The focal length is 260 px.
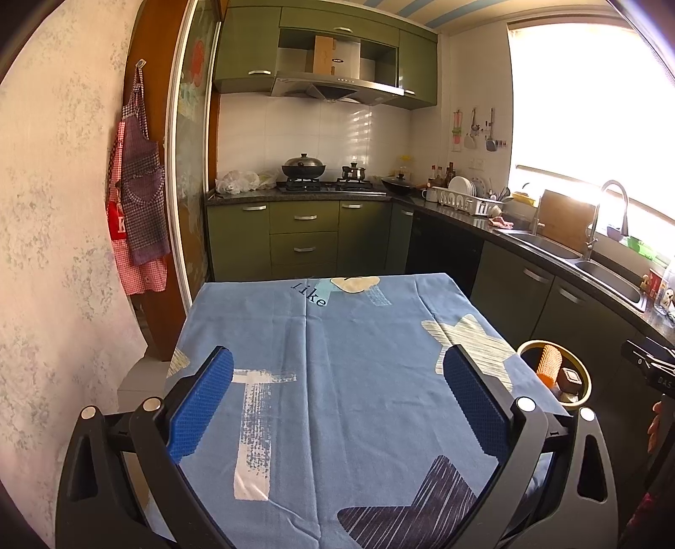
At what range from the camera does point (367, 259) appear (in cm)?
190.7

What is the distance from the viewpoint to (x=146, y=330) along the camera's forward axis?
1149 millimetres

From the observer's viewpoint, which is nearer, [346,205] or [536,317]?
[536,317]

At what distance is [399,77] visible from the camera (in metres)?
1.51

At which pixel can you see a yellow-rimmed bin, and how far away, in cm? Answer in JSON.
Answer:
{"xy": [527, 347], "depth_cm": 48.9}

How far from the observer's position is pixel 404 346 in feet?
1.43

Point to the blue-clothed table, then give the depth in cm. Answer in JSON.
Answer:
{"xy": [338, 338], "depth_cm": 44.9}

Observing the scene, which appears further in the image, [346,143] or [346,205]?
[346,143]

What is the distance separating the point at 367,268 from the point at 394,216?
17.58 inches

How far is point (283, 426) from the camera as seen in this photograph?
28.0 cm

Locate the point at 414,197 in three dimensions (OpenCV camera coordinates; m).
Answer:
(0.590, -0.603, 1.802)

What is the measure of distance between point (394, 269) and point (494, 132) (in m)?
1.26

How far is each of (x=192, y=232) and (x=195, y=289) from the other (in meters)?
0.30

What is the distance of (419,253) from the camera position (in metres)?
1.54

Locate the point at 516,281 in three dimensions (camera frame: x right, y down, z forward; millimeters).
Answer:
(741, 12, 873)

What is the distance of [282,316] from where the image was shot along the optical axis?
1.613ft

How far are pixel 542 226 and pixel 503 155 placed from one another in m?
0.58

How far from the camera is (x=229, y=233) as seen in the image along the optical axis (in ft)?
5.03

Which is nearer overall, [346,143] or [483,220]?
[483,220]

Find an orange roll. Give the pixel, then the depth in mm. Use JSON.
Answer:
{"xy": [549, 364], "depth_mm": 396}
